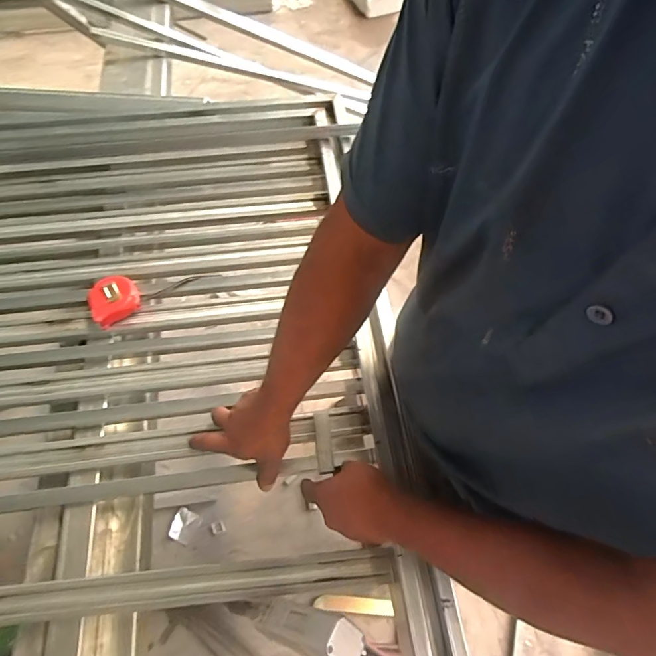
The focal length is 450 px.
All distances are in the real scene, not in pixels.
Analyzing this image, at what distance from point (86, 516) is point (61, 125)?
69.7 centimetres

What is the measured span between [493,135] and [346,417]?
1.516ft

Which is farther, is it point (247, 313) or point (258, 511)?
point (258, 511)

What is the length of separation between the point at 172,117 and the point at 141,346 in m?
0.468

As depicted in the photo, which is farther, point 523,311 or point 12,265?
point 12,265

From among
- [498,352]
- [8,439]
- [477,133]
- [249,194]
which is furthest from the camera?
[249,194]

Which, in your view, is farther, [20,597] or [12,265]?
[12,265]

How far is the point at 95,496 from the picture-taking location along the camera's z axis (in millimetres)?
581

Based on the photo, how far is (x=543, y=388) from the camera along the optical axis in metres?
0.260

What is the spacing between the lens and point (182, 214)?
2.669 feet

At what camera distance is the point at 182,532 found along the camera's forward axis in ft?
4.116

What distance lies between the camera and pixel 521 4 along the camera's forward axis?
7.68 inches

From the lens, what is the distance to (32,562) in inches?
23.27

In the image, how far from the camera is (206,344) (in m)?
0.688

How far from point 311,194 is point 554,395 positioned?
0.664m

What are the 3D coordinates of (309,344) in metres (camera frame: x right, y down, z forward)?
(-0.019, 0.017, 0.440)

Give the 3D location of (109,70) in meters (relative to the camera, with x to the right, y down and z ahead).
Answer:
(-0.527, -0.621, 1.085)

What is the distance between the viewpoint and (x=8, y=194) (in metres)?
0.829

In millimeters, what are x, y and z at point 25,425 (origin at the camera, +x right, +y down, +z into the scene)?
(-420, 136, 625)

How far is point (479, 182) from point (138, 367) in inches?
22.39

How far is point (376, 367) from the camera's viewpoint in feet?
2.031

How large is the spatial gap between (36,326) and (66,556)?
13.47 inches

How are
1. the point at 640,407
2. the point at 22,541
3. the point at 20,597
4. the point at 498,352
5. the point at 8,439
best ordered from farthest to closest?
the point at 22,541
the point at 8,439
the point at 20,597
the point at 498,352
the point at 640,407
